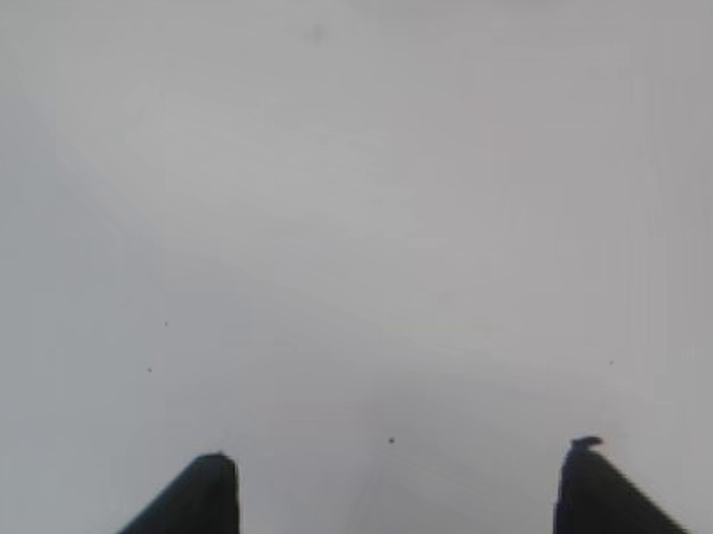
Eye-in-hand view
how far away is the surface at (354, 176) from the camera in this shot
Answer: ~30.0 centimeters
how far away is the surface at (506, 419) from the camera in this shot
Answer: ~30.4 centimeters
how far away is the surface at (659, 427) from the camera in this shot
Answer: ~30.9 centimeters
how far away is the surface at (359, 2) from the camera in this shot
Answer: ~29.9 centimeters
